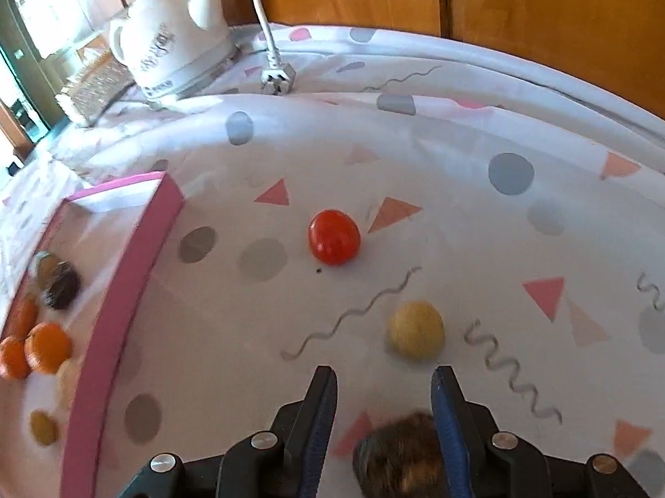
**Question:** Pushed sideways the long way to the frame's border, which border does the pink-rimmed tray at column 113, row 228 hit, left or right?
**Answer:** right

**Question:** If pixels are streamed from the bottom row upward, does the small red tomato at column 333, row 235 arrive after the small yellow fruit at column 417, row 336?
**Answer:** yes

